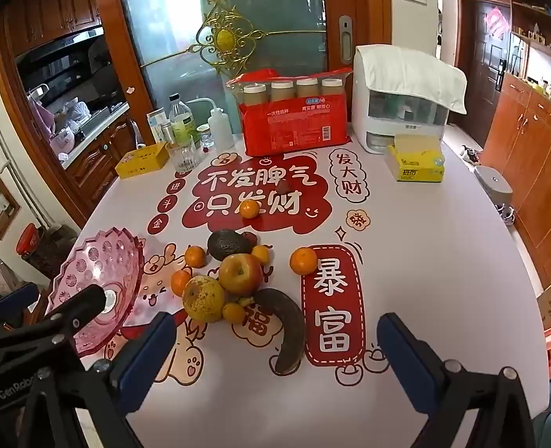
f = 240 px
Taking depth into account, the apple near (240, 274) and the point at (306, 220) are 188 millimeters apart.
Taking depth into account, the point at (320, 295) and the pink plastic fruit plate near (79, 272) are 515 millimeters apart.
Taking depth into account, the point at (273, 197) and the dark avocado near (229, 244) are 182 millimeters apart.
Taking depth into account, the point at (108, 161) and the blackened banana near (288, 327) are 1804 millimeters apart.
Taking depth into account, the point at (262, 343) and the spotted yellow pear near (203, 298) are 109 millimeters apart.
